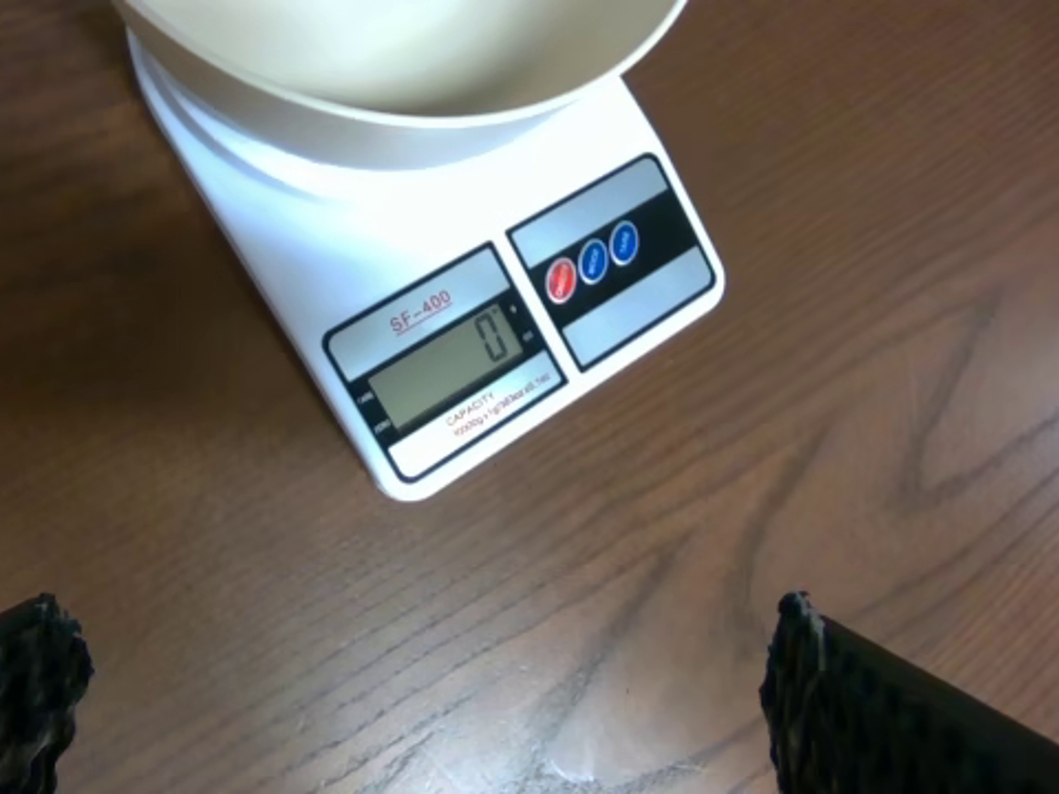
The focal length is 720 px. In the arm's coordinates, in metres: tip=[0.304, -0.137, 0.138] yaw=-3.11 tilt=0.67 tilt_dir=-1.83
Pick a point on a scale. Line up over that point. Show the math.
Scale: pixel (477, 279)
Spot straight below the gripper: (331, 577)
Offset right in the image ≈ 0.043 m
Offset up in the image ≈ 0.098 m
Image right, in the arm's axes = (cos(yaw), sin(yaw)) = (cos(-3.11), sin(-3.11)) = (-1.000, -0.032)
Image up, in the arm's axes = (-sin(yaw), cos(yaw)) = (0.032, -1.000)
Move = offset right × image right + offset up × image up = 0.043 × (-1.000, -0.032) + 0.098 × (0.032, -1.000) = (-0.040, -0.099) m
New position = tip + move = (0.304, -0.137) + (-0.040, -0.099) = (0.264, -0.236) m
Distance to move = √((-0.040)² + (-0.099)²) = 0.107 m
Already lined up (within 0.02 m)? 0.107 ≥ 0.02, so no
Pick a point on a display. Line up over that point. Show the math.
Display: pixel (477, 345)
Spot straight below the gripper: (331, 577)
Offset right in the image ≈ 0.043 m
Offset up in the image ≈ 0.076 m
Image right, in the arm's axes = (cos(yaw), sin(yaw)) = (cos(-3.11), sin(-3.11)) = (-1.000, -0.032)
Image up, in the arm's axes = (-sin(yaw), cos(yaw)) = (0.032, -1.000)
Move = offset right × image right + offset up × image up = 0.043 × (-1.000, -0.032) + 0.076 × (0.032, -1.000) = (-0.041, -0.077) m
New position = tip + move = (0.304, -0.137) + (-0.041, -0.077) = (0.263, -0.214) m
Distance to move = √((-0.041)² + (-0.077)²) = 0.087 m
Already lined up (within 0.02 m)? 0.087 ≥ 0.02, so no
